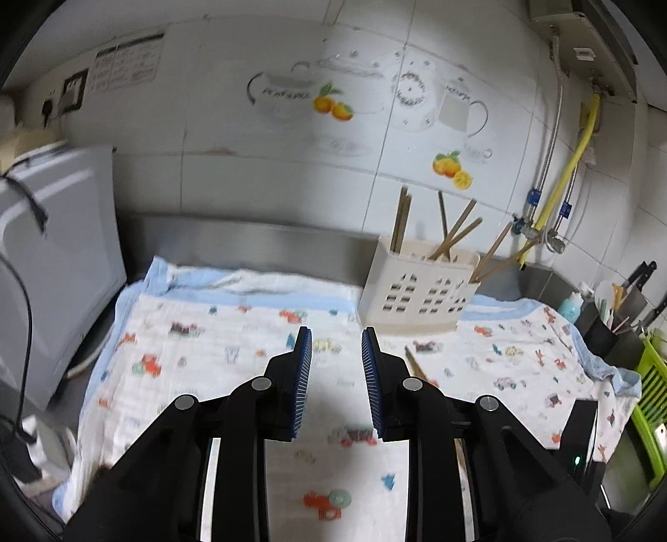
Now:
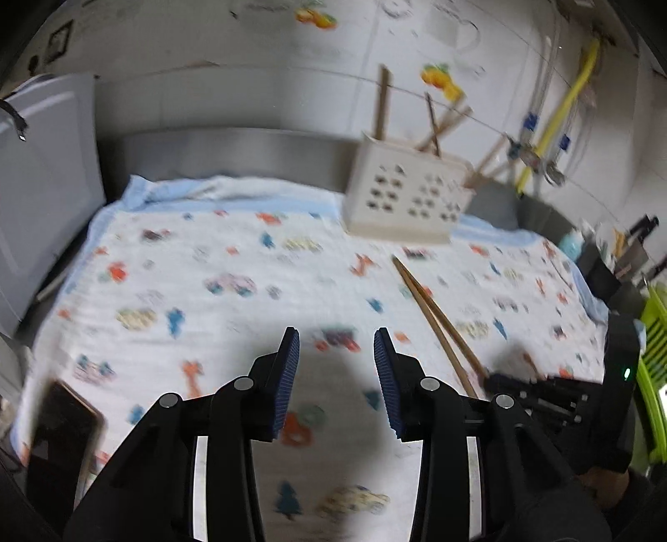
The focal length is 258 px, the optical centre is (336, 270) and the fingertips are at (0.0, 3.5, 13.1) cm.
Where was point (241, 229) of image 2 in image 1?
[265, 328]
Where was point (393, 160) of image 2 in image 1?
[407, 270]
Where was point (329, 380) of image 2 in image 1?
[354, 468]
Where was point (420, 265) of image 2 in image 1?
[428, 358]
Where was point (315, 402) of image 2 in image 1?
[343, 487]
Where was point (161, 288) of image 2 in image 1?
[195, 388]
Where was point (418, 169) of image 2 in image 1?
[430, 275]
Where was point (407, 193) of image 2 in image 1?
[419, 295]
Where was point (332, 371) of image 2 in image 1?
[355, 460]
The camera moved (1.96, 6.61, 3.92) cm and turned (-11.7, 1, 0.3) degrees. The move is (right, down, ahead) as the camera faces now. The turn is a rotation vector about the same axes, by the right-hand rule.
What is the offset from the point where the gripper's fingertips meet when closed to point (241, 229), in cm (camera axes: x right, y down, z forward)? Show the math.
Same point in image 1: (265, 328)
Lens distortion: too large to triangulate
Estimated depth ~ 32.5 cm
Right of the camera ~ -12.7 cm
Down from the camera ~ -5.5 cm
From the fingertips = (right, down, depth) - fingertips = (-12.7, -5.5, 32.5) - (0.0, 3.5, 13.1) = (-12.7, -9.0, 19.4) cm
Between the fingers? no
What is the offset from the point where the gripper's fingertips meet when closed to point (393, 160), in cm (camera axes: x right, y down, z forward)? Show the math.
Same point in image 1: (407, 270)
Lens distortion: too large to triangulate
Estimated depth ~ 29.3 cm
Right of the camera ~ 7.1 cm
Down from the camera ~ -13.6 cm
From the fingertips = (right, down, depth) - fingertips = (7.1, -13.6, 29.3) - (0.0, 3.5, 13.1) = (7.1, -17.1, 16.2) cm
Between the fingers? no
